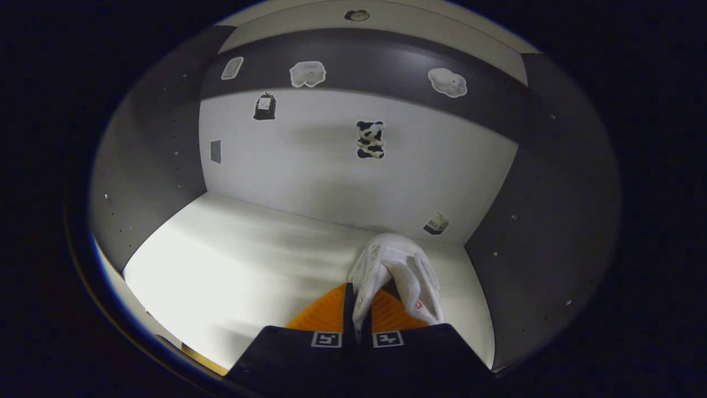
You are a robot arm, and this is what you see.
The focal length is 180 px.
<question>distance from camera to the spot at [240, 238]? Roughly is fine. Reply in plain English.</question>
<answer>The depth of the spot at [240, 238] is 17 centimeters.</answer>
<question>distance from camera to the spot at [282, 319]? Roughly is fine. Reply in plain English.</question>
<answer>The depth of the spot at [282, 319] is 10 centimeters.</answer>
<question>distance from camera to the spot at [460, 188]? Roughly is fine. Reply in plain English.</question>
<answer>The depth of the spot at [460, 188] is 21 centimeters.</answer>
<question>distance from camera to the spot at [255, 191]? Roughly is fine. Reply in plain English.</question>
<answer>The depth of the spot at [255, 191] is 24 centimeters.</answer>
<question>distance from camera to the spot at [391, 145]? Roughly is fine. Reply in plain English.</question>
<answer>The depth of the spot at [391, 145] is 19 centimeters.</answer>
